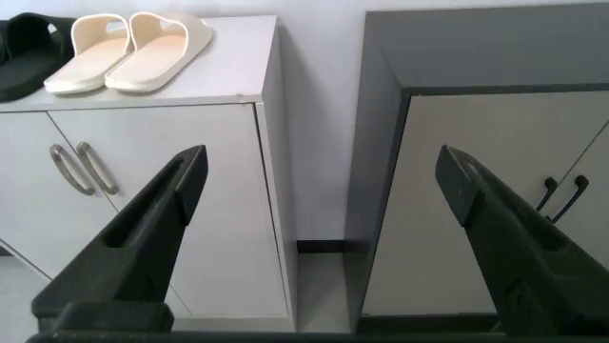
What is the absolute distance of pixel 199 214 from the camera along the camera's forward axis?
23.35 inches

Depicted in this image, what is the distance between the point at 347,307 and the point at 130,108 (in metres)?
0.867

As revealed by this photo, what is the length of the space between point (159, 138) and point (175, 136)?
0.083ft

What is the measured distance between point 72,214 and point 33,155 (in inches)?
6.67

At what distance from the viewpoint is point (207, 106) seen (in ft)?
1.360

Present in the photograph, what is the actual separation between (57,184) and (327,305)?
79.3 centimetres

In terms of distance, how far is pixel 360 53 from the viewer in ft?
2.246

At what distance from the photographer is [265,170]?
1.655ft

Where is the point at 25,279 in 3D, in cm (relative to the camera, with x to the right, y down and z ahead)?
(-88.4, 35.1, 99.9)

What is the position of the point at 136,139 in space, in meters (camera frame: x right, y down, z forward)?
(-0.240, -0.046, 0.456)

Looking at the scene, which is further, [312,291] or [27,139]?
[312,291]

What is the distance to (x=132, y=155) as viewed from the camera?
1.580ft

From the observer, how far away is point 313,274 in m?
1.047

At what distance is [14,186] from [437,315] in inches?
43.27

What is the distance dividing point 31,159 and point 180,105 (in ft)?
0.922

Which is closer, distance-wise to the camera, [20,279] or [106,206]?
[106,206]

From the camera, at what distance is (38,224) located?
2.087ft

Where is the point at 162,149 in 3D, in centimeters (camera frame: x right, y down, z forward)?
(-20.8, -3.3, 47.0)

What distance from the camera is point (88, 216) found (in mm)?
612

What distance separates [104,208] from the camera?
1.930 feet
